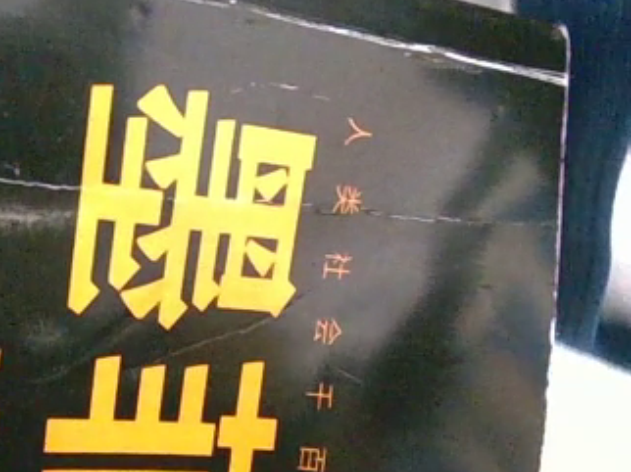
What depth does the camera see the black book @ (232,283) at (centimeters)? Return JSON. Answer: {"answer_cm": 9.0}
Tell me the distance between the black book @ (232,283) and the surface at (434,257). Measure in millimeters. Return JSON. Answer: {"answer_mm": 24}
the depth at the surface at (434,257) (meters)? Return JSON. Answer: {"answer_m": 0.093}
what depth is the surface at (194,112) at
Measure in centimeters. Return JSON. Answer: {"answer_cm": 8.9}
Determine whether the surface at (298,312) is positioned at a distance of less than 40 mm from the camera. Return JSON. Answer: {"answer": false}
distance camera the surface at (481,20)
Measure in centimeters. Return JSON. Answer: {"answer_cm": 9.6}
